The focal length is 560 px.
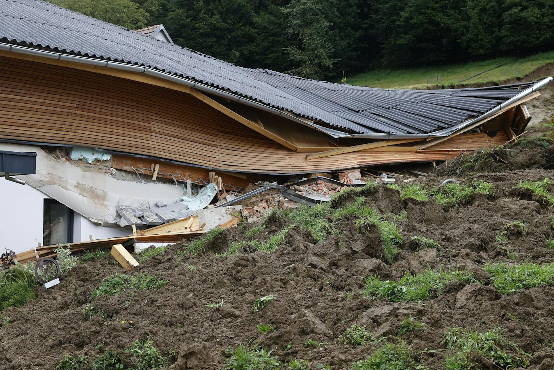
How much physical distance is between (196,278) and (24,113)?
5599 millimetres

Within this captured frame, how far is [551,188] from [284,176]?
6887 millimetres

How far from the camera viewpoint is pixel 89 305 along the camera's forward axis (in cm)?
641

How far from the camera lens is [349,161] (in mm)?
14223

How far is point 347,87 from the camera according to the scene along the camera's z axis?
68.5ft

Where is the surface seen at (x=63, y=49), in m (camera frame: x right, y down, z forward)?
(-3.74, -2.37, 9.89)

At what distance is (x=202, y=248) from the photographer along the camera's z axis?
8.53 metres

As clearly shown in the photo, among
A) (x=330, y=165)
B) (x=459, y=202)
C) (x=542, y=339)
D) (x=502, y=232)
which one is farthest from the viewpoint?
(x=330, y=165)

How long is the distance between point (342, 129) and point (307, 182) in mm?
1983

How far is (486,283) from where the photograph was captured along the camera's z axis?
201 inches

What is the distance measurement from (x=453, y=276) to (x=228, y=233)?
436 centimetres

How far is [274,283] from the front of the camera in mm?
5989

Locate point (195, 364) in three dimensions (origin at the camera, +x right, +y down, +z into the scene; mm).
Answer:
(-651, 1432, 4462)

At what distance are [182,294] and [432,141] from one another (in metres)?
11.1

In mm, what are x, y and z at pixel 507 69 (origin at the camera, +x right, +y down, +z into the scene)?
(12423, -6238, 29994)

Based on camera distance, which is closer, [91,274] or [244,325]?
[244,325]

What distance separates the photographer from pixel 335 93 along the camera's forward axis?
18869mm

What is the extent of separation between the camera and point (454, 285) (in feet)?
16.7

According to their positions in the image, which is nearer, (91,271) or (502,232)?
(502,232)

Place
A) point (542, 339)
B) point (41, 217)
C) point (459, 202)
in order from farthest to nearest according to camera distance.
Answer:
1. point (41, 217)
2. point (459, 202)
3. point (542, 339)

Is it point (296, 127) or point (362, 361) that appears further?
point (296, 127)

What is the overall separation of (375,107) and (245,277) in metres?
11.9

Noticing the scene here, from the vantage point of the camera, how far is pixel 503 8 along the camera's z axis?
32.7 m
